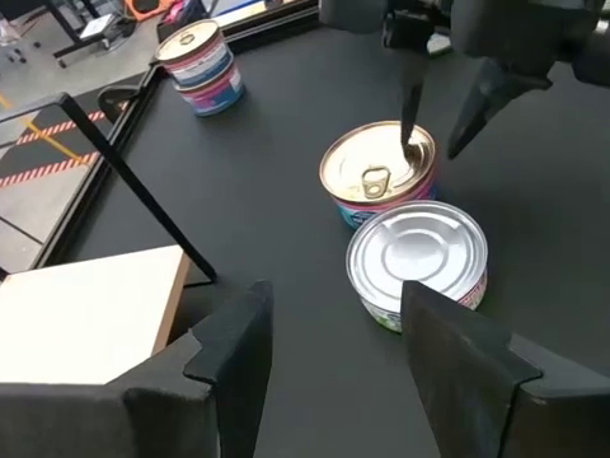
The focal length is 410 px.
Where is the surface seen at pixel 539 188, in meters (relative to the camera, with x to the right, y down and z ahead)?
(0.169, -0.029, 0.296)

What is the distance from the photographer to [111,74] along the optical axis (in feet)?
10.53

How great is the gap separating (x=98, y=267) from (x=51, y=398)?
0.34 metres

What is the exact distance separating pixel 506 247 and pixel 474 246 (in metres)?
0.04

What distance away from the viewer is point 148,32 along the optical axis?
11.636 ft

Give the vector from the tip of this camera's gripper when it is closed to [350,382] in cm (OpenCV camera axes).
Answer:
(1.9, 7.5, 14.5)

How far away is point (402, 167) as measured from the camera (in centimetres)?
29.6

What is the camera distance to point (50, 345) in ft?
0.98

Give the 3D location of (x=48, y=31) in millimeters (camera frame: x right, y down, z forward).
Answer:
(-3062, -2363, 4855)

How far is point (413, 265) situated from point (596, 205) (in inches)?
5.22

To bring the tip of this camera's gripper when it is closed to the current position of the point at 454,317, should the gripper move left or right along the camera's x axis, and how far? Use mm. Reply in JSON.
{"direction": "right", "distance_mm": 21}

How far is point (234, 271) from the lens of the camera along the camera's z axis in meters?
0.35

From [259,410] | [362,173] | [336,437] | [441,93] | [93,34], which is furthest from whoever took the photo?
[93,34]

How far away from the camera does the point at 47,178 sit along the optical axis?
252.5cm

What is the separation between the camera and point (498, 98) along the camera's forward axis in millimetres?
262

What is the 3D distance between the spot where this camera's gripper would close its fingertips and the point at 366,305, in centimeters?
15.4

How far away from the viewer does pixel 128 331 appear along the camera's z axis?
0.923 feet

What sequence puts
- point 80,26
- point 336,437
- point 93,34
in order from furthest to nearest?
point 80,26, point 93,34, point 336,437

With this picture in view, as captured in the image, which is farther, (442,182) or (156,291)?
(442,182)

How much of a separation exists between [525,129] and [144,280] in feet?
1.07

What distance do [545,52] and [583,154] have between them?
5.18 inches

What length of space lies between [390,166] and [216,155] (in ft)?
0.78

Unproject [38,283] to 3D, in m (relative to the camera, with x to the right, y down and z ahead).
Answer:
(-0.230, 0.047, 0.350)

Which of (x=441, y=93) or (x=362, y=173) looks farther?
(x=441, y=93)

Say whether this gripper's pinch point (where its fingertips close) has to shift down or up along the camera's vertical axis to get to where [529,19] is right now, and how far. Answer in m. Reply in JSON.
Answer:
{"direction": "up", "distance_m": 0.116}

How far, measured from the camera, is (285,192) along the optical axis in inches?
15.34
